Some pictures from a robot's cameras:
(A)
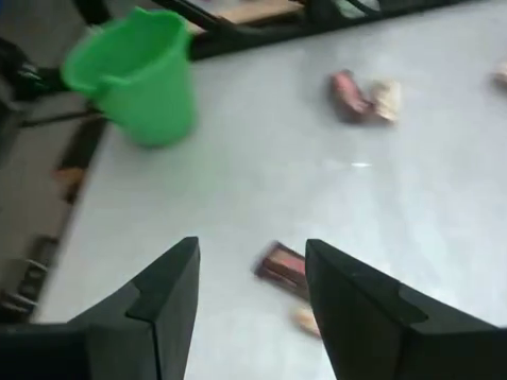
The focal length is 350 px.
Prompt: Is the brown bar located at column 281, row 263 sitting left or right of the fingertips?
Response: I'm going with right.

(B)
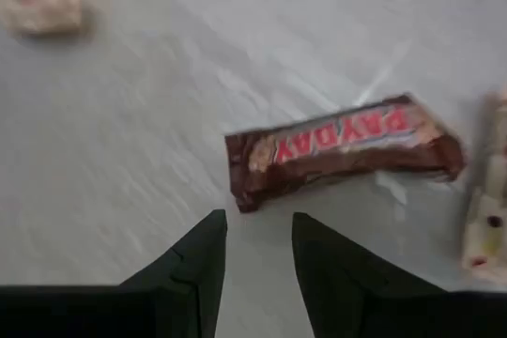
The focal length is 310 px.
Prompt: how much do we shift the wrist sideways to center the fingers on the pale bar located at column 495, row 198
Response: About 9 cm to the right.

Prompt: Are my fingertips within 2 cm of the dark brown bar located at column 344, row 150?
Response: No

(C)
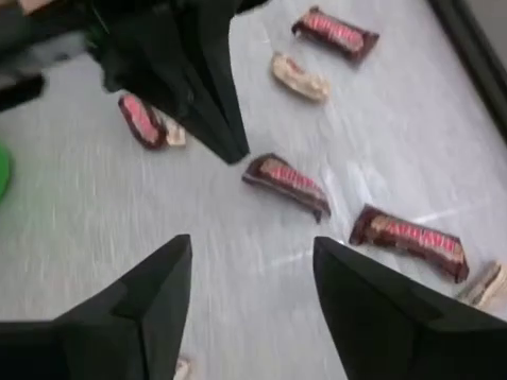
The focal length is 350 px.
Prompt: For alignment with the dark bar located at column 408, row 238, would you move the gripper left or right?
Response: Right, as far as I can tell.

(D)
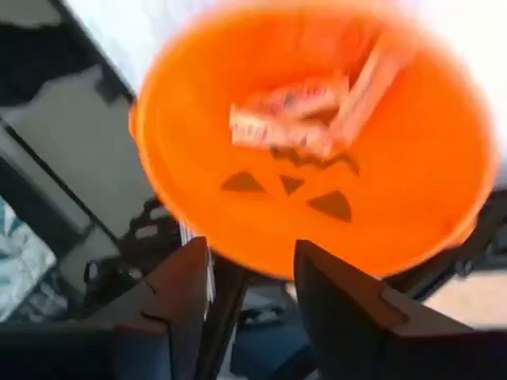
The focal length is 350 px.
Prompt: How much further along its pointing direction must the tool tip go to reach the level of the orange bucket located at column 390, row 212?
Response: About 7 cm along the axis.

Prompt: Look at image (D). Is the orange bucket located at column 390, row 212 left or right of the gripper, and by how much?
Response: It's 8 cm to the right.

